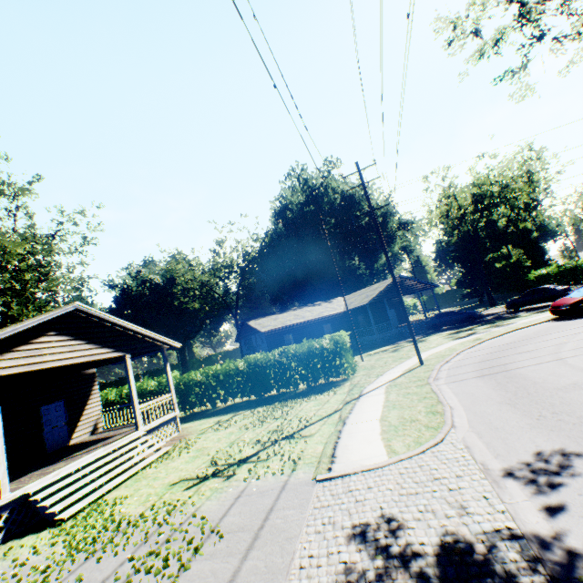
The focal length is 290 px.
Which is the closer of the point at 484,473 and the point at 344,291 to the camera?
the point at 484,473

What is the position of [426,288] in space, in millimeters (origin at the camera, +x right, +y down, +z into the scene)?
(16010, -377, 34500)

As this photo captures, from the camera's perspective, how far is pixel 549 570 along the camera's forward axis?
3.32 metres

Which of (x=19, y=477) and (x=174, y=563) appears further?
(x=19, y=477)

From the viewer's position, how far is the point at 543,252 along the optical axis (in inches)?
2370

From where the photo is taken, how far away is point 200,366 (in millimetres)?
78500

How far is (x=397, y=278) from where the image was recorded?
33062mm

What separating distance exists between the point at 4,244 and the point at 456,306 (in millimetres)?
74010

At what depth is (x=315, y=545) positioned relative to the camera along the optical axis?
186 inches

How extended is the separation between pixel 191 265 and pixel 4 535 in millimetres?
39567

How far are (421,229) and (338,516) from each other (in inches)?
2787

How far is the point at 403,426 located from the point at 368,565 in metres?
4.63

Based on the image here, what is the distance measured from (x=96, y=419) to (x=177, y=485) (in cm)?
1089

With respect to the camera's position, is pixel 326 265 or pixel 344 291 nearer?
pixel 326 265

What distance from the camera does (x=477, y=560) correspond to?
367 centimetres

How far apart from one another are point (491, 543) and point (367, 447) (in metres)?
3.74

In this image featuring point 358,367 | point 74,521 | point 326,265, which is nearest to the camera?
point 74,521

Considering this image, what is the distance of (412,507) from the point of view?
491cm

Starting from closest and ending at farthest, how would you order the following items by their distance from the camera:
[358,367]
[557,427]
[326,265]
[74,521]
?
[557,427] < [74,521] < [358,367] < [326,265]

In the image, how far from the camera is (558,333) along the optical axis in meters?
14.4

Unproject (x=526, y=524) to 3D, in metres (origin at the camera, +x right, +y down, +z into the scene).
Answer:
(3.23, 3.21, 4.02)

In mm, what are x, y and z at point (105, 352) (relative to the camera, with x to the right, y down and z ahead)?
(-7948, 2624, 12438)

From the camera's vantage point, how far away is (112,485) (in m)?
9.53
